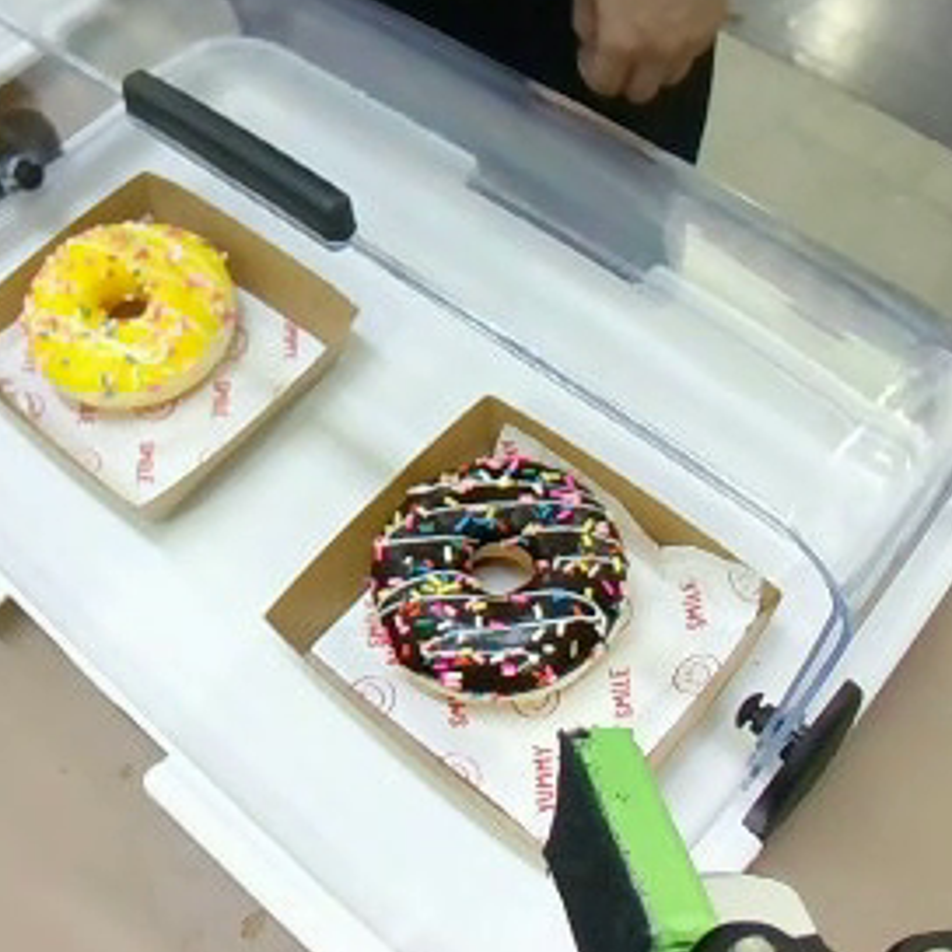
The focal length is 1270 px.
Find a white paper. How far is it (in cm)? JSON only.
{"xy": [694, 600], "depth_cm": 44.3}
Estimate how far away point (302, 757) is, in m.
0.45
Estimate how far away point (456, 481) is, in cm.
46.7
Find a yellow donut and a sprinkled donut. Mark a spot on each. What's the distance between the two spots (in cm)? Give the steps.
Yellow donut: at (127, 309), depth ≈ 56.0 cm
Sprinkled donut: at (509, 509), depth ≈ 45.6 cm
Difference in the image plane ≈ 17.1 cm
Depth difference = 56.0 - 45.6 = 10.4 cm
Total distance = sqrt(difference in the image plane^2 + depth difference^2) = sqrt(17.1^2 + 10.4^2) = 20.0 cm
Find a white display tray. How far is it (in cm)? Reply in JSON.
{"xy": [281, 775], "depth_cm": 44.6}
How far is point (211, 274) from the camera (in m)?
0.55
